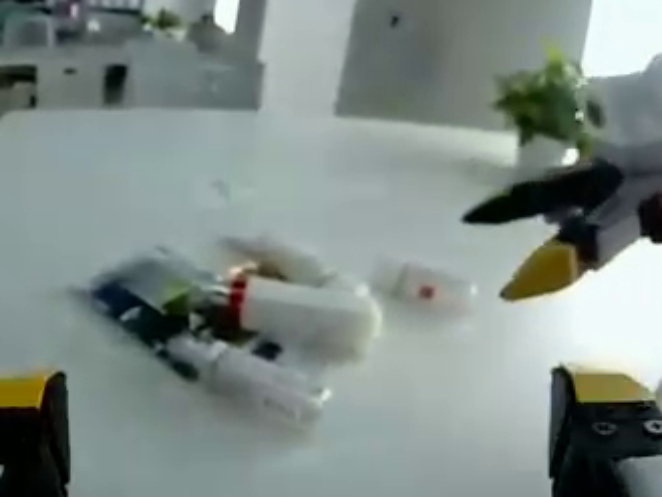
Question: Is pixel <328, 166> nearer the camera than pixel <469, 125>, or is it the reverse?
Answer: Pixel <328, 166>

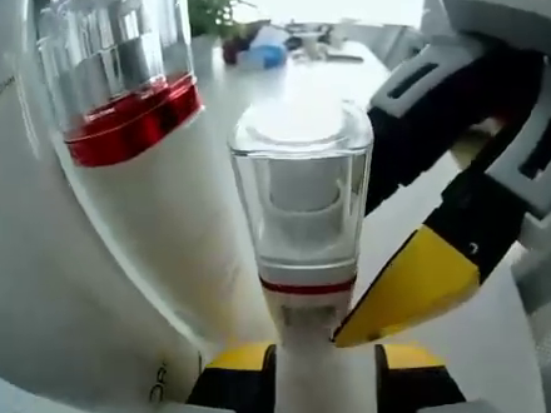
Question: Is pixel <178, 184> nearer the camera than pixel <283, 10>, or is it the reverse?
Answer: Pixel <178, 184>

